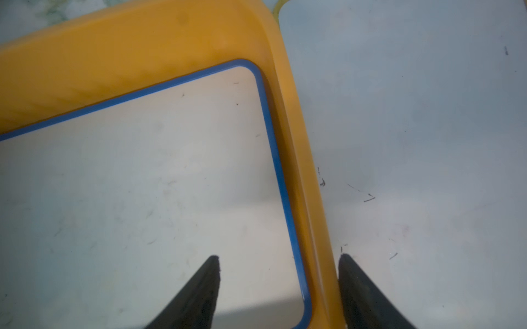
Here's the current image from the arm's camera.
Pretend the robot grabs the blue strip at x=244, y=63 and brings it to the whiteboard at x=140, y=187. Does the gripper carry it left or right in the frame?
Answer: Left
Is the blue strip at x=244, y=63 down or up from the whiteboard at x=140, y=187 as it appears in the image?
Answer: Up
